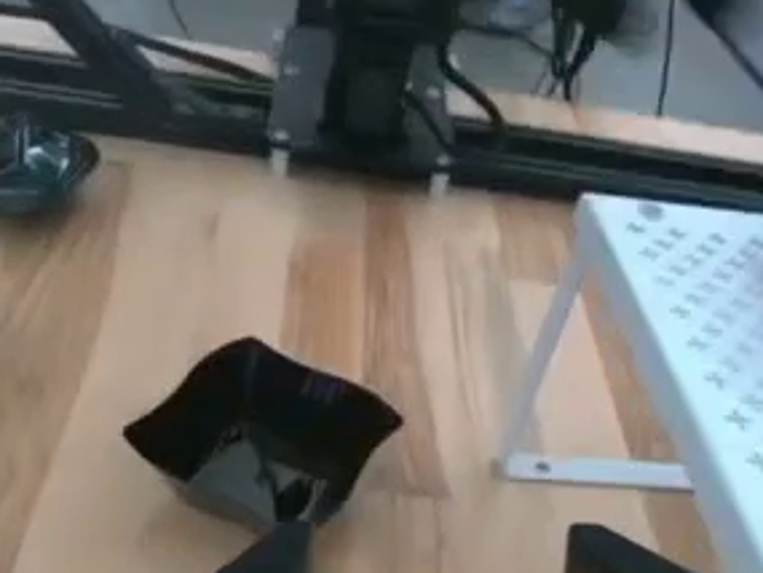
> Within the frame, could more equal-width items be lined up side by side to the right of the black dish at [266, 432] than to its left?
yes
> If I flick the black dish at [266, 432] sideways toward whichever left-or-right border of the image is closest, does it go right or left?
left
